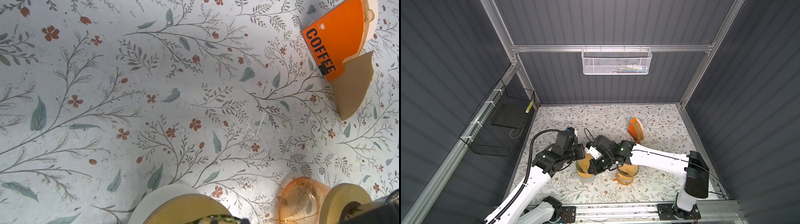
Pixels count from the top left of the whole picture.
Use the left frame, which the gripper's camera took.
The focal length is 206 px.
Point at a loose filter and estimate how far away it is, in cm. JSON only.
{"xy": [354, 86], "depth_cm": 37.7}
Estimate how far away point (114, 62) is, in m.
0.264
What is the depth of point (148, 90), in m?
0.276
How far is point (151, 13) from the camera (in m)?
0.293
